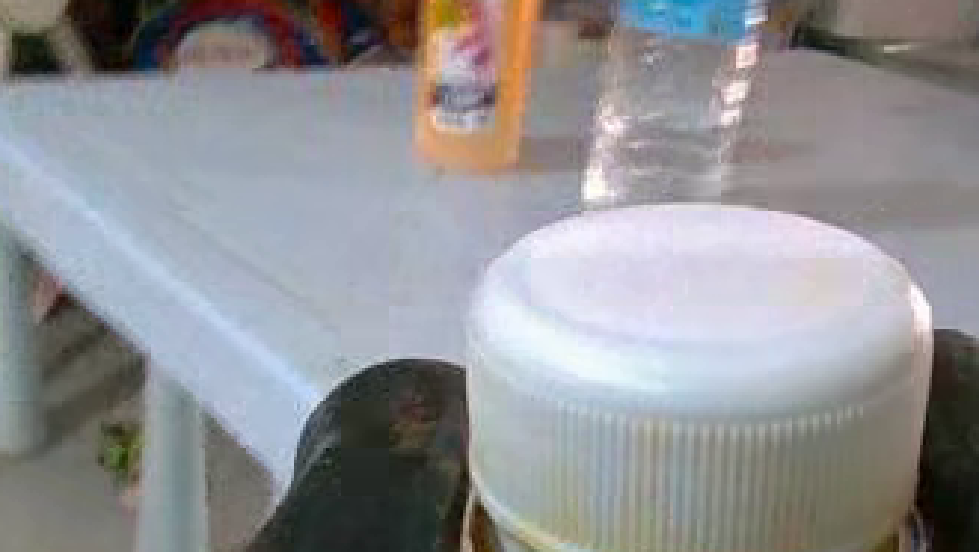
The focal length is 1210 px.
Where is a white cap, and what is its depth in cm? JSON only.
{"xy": [701, 375], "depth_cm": 6.1}
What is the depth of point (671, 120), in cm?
53.6
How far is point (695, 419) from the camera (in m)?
0.061
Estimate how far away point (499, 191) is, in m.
0.589
